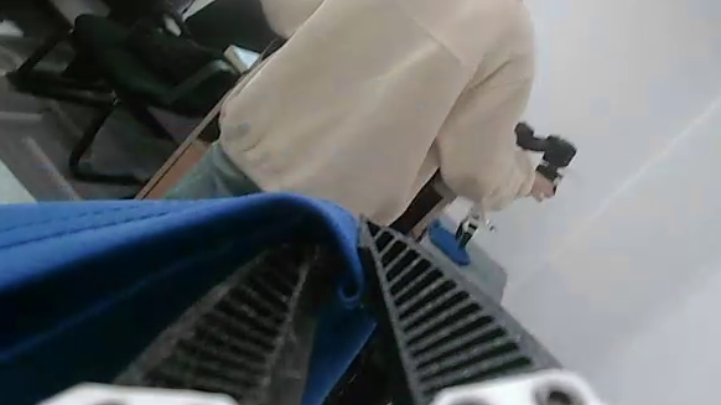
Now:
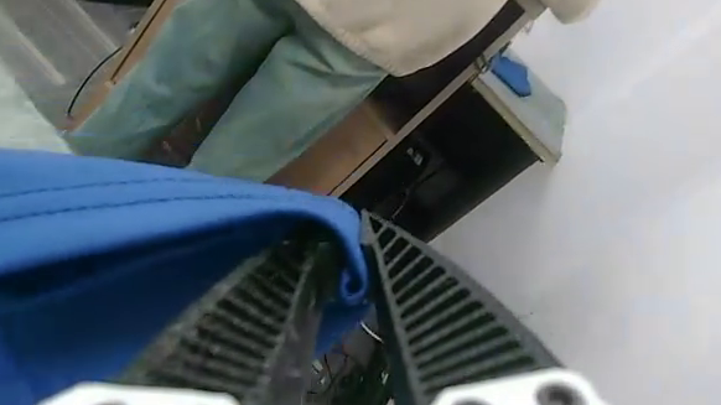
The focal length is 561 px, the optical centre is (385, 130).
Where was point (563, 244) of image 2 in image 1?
hidden
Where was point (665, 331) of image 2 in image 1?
out of view
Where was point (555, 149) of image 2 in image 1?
hidden
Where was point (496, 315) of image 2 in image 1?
on the gripper
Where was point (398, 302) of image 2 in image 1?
on the gripper
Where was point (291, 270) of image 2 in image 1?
on the gripper
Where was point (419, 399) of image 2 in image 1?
on the gripper
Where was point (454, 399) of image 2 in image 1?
on the gripper
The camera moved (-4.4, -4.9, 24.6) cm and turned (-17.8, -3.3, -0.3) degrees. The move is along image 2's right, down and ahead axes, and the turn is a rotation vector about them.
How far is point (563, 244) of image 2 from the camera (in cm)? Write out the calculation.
In image 1: hidden, so can't triangulate
Estimated depth ≈ 127.8 cm
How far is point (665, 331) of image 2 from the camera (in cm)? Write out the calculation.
In image 1: out of view, so can't triangulate
Estimated depth ≈ 100.2 cm
